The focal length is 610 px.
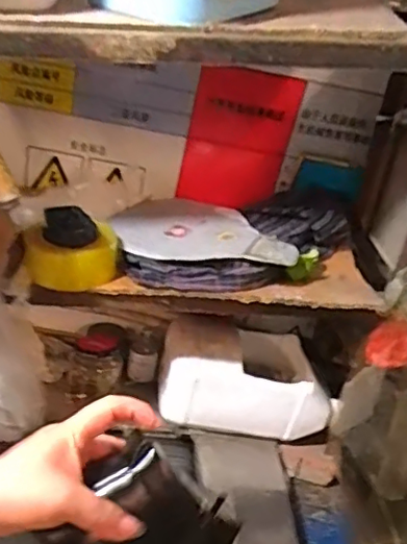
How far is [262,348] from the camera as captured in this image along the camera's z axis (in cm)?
111.1

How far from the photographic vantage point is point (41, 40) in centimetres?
66.4

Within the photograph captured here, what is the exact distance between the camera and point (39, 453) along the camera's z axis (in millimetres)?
393

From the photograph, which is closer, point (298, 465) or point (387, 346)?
point (387, 346)

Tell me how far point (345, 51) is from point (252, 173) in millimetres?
320

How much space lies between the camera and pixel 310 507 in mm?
940

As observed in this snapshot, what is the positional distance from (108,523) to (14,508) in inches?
2.53

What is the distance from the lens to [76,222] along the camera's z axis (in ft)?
2.749

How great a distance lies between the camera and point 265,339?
3.640 ft

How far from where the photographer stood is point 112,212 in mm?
960

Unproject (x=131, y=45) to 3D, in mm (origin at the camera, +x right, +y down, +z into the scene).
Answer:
(-77, -222, 686)

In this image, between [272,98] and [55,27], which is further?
[272,98]

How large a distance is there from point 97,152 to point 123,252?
22.9cm

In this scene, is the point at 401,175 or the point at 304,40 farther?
the point at 401,175

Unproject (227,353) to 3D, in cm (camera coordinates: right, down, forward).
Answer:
(3.7, 13.1, 96.3)

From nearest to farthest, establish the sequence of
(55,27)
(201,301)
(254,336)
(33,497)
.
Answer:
(33,497)
(55,27)
(201,301)
(254,336)

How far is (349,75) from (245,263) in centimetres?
31.2

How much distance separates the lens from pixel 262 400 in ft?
3.134

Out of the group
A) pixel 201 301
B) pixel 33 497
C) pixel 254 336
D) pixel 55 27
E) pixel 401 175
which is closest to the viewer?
pixel 33 497

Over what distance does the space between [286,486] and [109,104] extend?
651mm

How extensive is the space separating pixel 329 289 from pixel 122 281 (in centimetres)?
28.8

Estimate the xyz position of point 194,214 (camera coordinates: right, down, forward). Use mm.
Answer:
(-17, -78, 945)

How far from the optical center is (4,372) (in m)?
0.842
